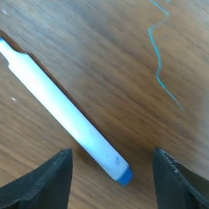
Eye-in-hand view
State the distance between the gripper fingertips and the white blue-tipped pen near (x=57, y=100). ~4.4 centimeters
